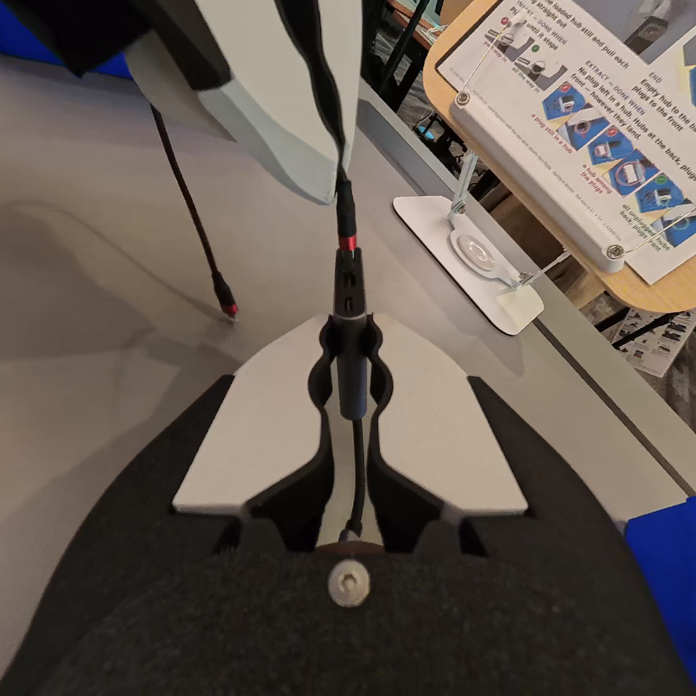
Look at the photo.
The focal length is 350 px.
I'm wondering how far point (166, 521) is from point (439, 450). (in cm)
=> The distance is about 5.3 cm.
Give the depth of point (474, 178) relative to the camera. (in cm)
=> That's 250.9 cm.
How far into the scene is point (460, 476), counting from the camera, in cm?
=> Point (460, 476) sits about 6.8 cm away.
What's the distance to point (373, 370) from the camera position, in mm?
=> I'd say 102 mm.
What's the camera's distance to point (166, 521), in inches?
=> It's about 2.4 in away.
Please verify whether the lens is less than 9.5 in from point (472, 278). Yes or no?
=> no
